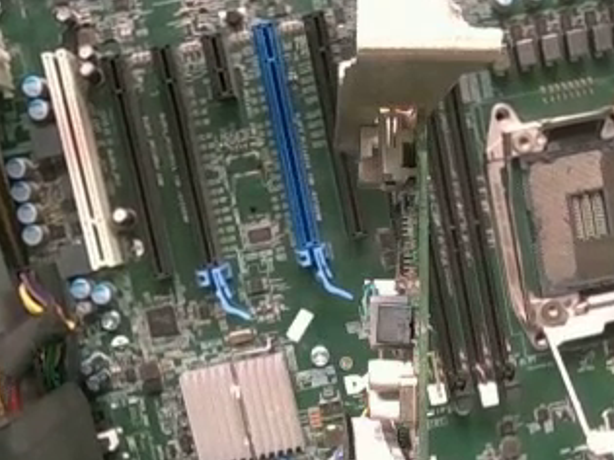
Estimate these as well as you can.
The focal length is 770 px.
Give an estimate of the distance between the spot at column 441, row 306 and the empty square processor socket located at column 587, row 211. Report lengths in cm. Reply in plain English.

About 7.2 cm apart.

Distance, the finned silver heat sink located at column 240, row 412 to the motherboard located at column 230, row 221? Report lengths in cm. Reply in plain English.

About 7.9 cm, straight-line.

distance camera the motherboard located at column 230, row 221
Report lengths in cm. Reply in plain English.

Close to 32.0 cm.

